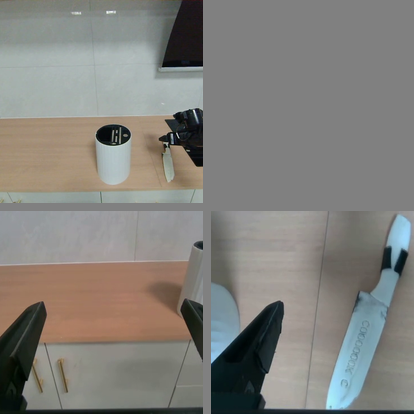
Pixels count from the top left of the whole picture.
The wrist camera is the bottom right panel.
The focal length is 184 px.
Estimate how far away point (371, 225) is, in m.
0.25
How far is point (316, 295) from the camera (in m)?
0.25
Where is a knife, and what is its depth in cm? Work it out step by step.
Location: (369, 338)
Opposite edges: (354, 308), (385, 319)
Size in pixels = √((385 − 354)² + (319 − 308)²) = 33 px
Actual size ≈ 4.1 cm
Depth = focal length × actual size ÷ size in pixels = 184 × 4.1 ÷ 33 = 22.9 cm
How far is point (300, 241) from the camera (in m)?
0.27
